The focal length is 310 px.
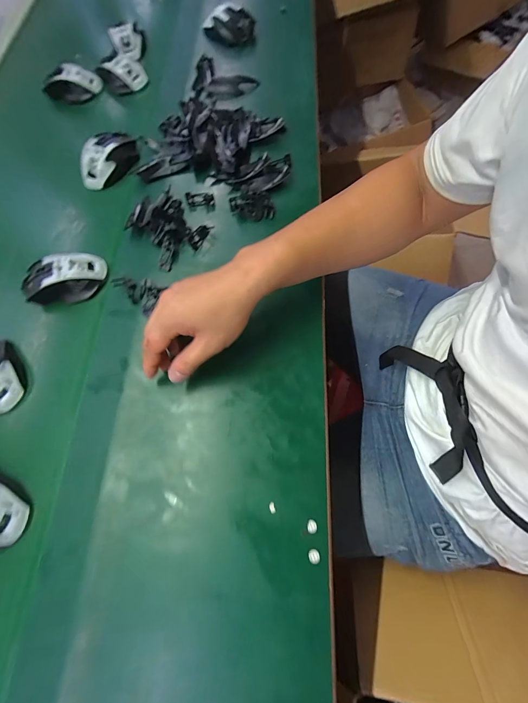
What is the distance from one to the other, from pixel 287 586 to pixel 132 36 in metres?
0.93

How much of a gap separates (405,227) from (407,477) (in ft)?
1.07

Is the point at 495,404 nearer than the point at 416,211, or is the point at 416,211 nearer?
the point at 495,404

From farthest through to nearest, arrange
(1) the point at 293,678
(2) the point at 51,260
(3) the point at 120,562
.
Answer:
(2) the point at 51,260 → (3) the point at 120,562 → (1) the point at 293,678

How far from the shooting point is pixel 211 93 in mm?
557

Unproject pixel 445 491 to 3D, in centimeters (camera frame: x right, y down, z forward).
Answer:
(21.4, 16.5, 36.4)

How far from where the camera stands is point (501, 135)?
0.24 m

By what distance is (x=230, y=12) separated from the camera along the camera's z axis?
58.3 cm

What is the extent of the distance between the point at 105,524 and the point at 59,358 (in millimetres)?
217

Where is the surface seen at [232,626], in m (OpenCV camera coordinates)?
(-0.030, 0.261, 0.294)

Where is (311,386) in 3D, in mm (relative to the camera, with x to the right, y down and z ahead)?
(57, 42, 373)

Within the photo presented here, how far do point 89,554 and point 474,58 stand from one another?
1908 millimetres

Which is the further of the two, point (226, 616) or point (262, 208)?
point (262, 208)

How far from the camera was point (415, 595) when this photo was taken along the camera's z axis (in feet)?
1.48

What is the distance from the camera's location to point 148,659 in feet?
0.94

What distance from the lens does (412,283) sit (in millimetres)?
524

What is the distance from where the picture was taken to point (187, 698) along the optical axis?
0.905 ft

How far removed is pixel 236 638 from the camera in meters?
0.29

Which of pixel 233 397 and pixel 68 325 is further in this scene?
pixel 68 325

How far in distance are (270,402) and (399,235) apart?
246 mm

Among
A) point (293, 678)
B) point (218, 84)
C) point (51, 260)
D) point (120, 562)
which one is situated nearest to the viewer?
point (293, 678)

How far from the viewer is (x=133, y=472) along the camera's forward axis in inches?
13.66

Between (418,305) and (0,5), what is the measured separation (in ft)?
4.04
